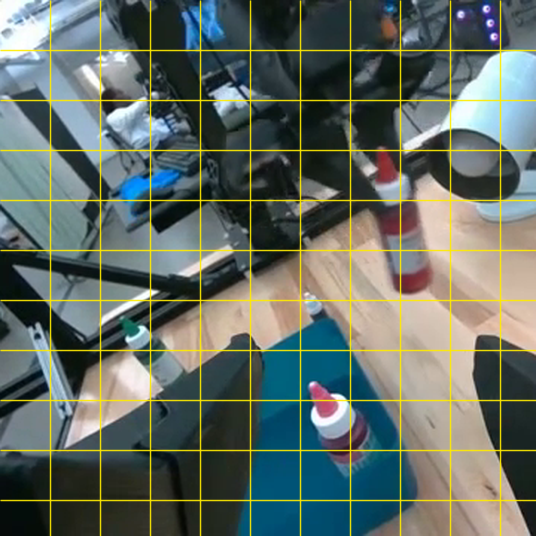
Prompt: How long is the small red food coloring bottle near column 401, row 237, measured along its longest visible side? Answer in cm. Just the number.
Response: 11.9

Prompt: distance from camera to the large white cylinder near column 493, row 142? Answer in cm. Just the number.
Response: 49.9

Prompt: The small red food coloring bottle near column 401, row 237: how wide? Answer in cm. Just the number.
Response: 3.3

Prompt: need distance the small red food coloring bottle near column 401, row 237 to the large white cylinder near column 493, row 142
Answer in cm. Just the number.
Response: 20.6

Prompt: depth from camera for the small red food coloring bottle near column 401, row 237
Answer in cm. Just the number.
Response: 36.8

